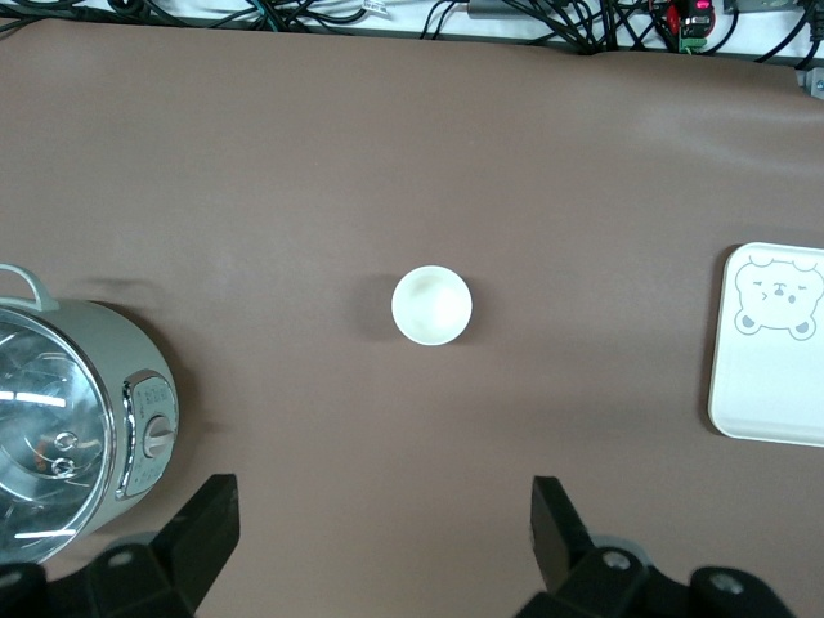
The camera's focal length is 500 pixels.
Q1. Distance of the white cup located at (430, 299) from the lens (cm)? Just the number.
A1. 52.6

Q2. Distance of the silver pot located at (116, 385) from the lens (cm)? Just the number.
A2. 44.8

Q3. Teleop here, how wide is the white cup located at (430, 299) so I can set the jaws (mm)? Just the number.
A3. 81

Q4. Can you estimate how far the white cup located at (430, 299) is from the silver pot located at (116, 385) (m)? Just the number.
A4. 0.307

